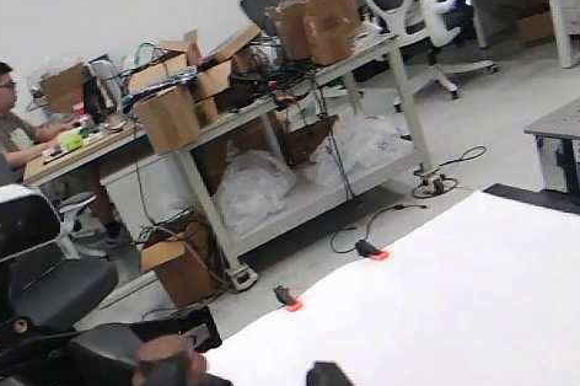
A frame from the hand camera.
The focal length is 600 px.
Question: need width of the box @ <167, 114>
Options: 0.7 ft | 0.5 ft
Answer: 0.7 ft

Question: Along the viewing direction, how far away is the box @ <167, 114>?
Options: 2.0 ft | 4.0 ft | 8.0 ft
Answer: 8.0 ft

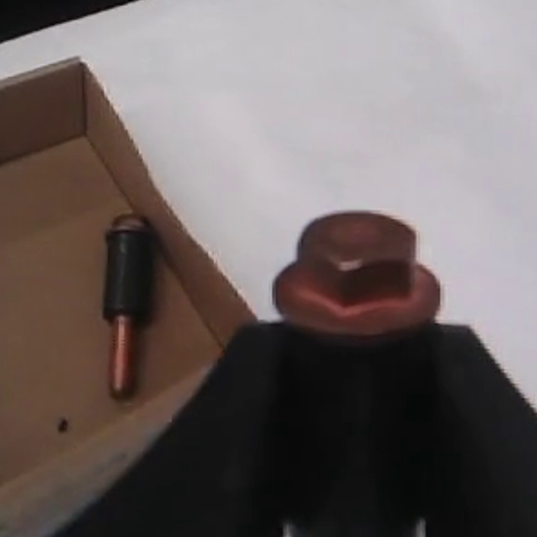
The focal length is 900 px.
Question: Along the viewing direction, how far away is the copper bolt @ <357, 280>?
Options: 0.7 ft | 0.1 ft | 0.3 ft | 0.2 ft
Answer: 0.3 ft

